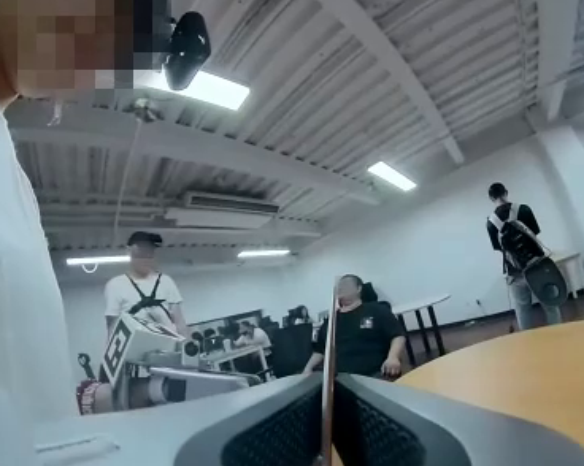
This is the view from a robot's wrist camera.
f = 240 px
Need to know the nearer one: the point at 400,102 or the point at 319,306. point at 400,102
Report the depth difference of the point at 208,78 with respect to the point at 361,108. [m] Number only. -1.30
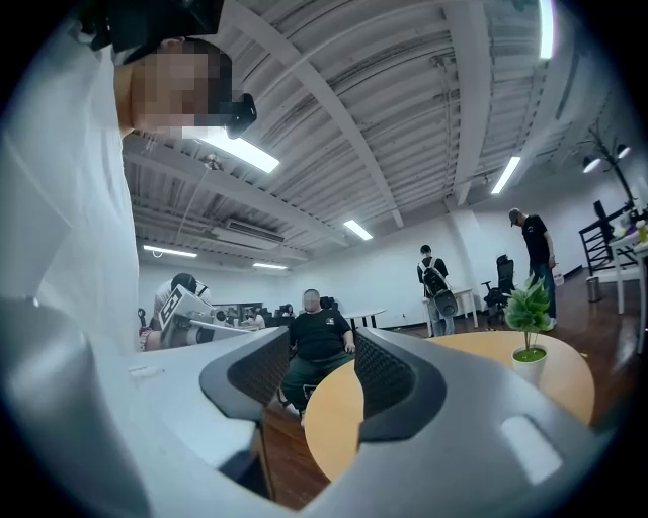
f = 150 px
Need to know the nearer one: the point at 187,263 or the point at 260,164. point at 260,164
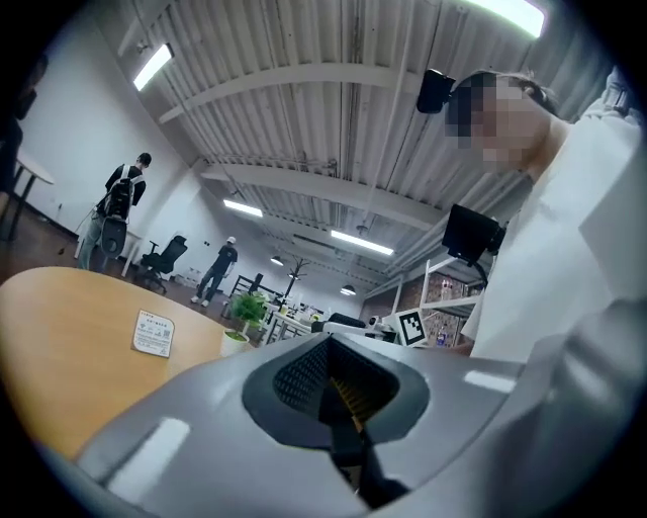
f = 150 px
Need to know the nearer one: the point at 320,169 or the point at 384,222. point at 320,169
